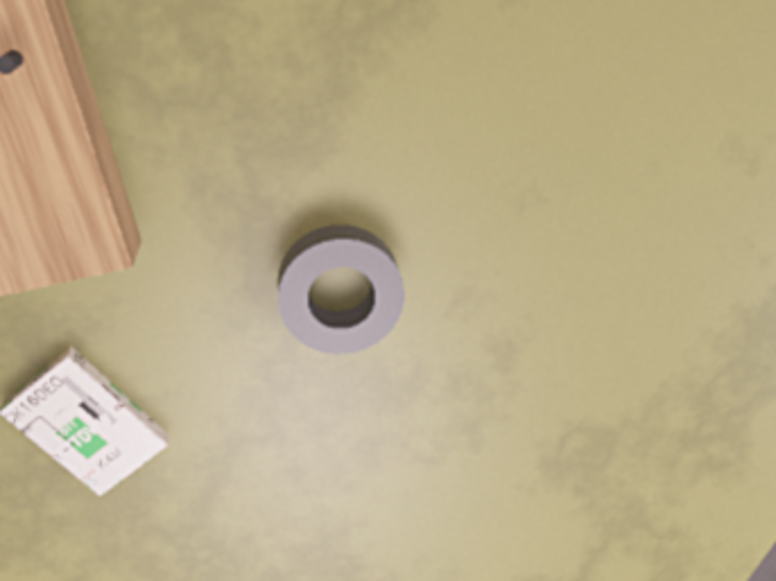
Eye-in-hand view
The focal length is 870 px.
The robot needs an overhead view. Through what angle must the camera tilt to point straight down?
26 degrees

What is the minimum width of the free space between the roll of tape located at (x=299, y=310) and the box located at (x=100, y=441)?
9.0 cm

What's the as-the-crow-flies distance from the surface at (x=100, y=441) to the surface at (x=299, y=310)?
12.4 cm

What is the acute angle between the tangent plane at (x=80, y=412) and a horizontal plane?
0 degrees

